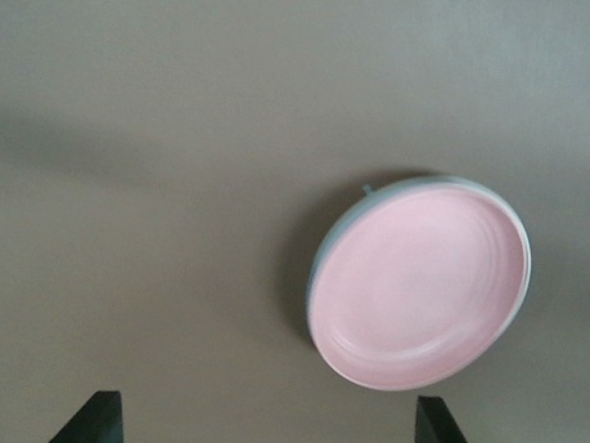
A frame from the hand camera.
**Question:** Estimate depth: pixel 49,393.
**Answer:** ~18.1 inches

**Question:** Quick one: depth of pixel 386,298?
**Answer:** ~17.0 inches

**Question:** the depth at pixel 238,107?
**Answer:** ~14.9 inches

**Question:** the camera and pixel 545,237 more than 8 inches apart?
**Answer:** yes

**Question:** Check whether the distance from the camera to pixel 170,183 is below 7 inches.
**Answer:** no

